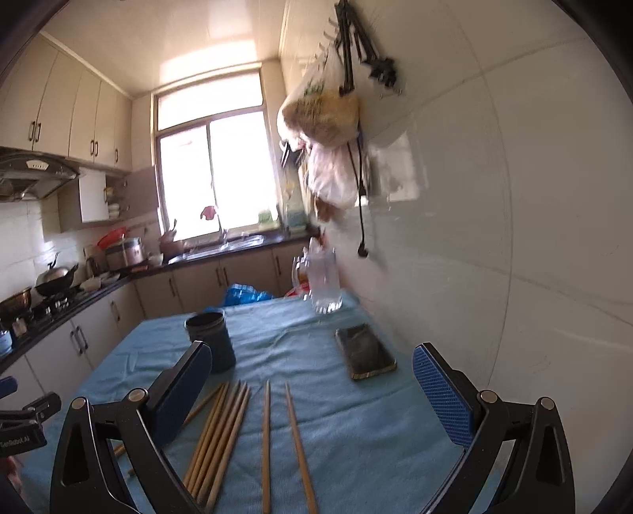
**Question:** Looking at this photo, what's the depth of the chopsticks near (222,439)? Give it in cm.
**Answer:** 25.4

**Question:** Looking at this photo, what's the depth of the hanging bags near (321,119)? Give it in cm.
**Answer:** 58.7

**Question:** Looking at this photo, what's the depth of pixel (195,441)? Give it in cm.
**Answer:** 25.1

